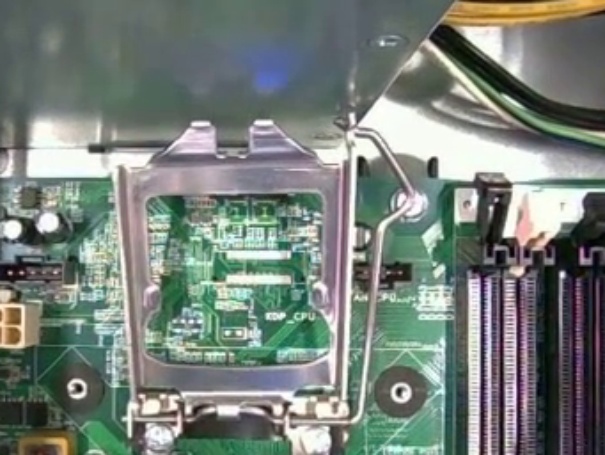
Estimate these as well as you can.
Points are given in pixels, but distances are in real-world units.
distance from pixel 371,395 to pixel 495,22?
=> roughly 8.4 centimetres
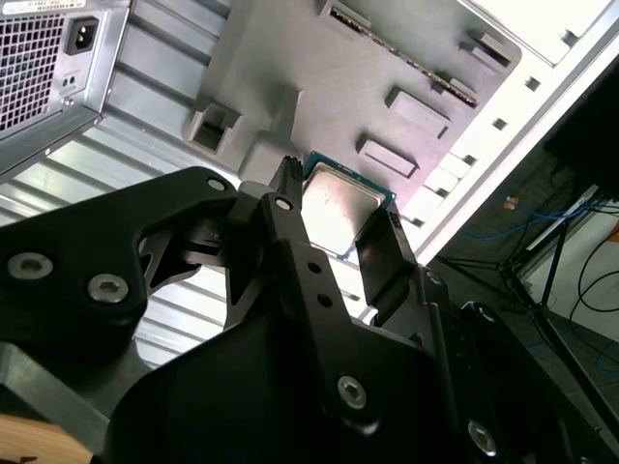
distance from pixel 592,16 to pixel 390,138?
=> roughly 17.6 centimetres
